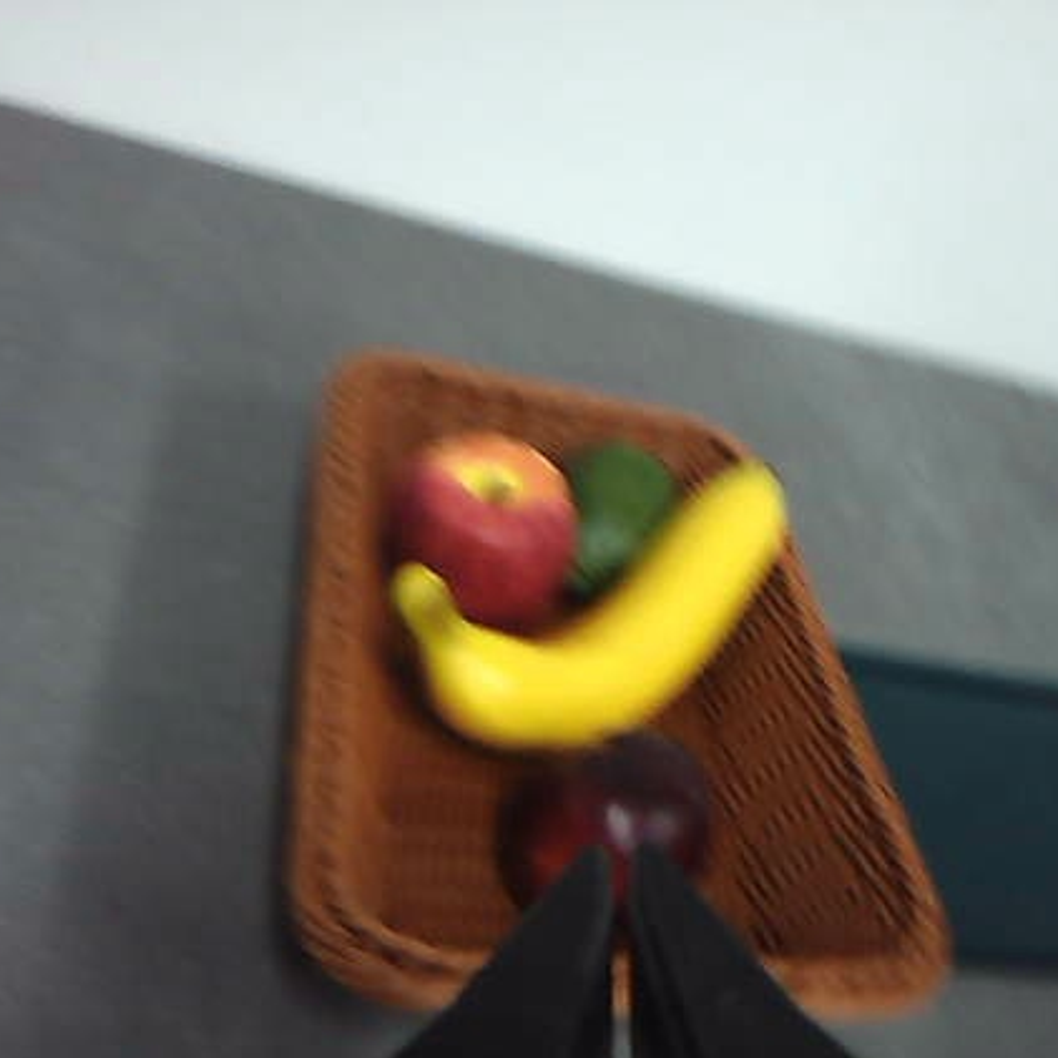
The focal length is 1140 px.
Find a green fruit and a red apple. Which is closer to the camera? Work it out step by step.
Green fruit: at (621, 488), depth: about 45.2 cm
Red apple: at (483, 508), depth: about 39.3 cm
Comparison: 39.3 < 45.2
Answer: red apple
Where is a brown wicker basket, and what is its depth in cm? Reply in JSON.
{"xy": [398, 898], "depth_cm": 34.8}
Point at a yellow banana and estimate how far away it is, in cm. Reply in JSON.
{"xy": [584, 684], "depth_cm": 38.4}
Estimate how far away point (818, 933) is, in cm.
37.2
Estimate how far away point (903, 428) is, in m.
0.734
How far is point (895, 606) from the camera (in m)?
0.578
